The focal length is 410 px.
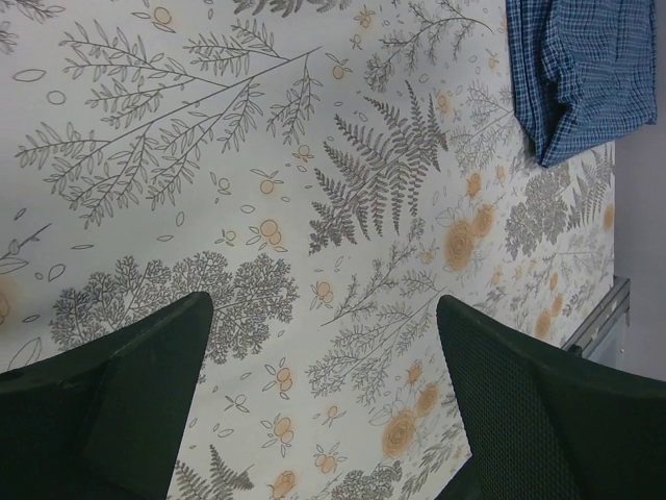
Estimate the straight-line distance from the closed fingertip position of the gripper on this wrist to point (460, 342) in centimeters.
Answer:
5.1

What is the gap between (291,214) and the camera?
9.84 inches

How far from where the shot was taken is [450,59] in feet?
1.048

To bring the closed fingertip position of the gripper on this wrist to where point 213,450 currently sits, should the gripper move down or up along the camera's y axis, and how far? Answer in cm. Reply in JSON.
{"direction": "down", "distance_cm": 9.8}

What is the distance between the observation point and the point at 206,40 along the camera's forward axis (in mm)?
204

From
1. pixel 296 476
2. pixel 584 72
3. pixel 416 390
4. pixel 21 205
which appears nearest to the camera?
pixel 21 205

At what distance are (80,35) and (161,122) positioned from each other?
1.80 inches

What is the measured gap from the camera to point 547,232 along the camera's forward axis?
1.539 feet

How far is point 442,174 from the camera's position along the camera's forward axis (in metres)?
0.334

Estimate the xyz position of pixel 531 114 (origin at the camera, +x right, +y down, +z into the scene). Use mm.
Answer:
(198, -134, 387)

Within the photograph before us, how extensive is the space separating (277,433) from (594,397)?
239 millimetres

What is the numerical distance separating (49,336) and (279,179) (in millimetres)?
140

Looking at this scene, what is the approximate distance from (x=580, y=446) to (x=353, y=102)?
241mm

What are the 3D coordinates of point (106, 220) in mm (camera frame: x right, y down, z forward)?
(-101, -16, 188)

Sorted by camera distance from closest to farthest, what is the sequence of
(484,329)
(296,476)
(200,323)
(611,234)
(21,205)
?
1. (484,329)
2. (200,323)
3. (21,205)
4. (296,476)
5. (611,234)

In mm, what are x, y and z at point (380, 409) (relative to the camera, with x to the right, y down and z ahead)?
(45, 126, 329)

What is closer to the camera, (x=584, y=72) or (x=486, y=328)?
(x=486, y=328)

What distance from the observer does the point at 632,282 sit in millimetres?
665

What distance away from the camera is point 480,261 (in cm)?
38.8

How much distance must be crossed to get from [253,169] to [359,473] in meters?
0.252

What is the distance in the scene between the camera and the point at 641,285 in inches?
25.84

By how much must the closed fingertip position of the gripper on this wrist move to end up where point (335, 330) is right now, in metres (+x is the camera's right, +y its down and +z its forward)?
(0.009, 0.036, 0.137)

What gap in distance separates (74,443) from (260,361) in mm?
184

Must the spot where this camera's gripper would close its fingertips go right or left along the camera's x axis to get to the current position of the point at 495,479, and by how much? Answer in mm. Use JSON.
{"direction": "right", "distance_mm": 43}

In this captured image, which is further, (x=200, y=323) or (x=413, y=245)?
(x=413, y=245)

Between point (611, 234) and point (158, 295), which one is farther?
point (611, 234)

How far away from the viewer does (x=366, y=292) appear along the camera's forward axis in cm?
29.9
